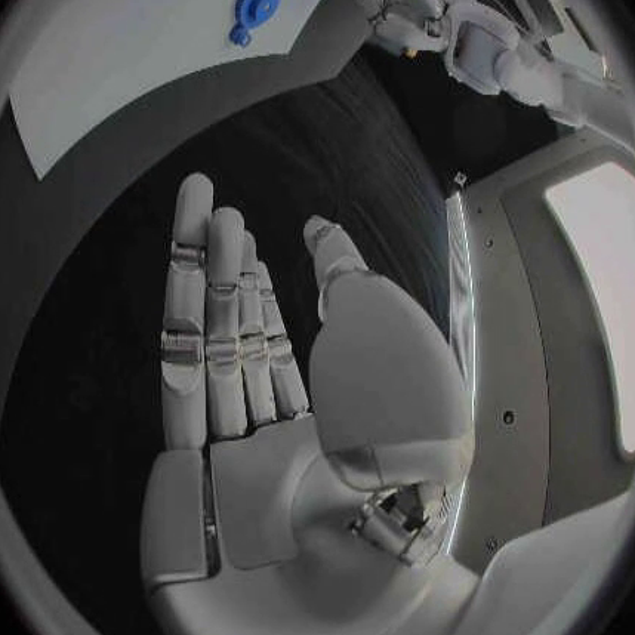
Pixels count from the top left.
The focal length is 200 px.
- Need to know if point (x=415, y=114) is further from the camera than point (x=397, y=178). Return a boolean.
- True
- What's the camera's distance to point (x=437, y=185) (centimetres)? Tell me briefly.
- Depth: 216 cm.
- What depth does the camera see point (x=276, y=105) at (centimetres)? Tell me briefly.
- 67 cm from the camera.
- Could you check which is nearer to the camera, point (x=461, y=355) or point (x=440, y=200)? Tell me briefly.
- Point (x=461, y=355), by the look of it.
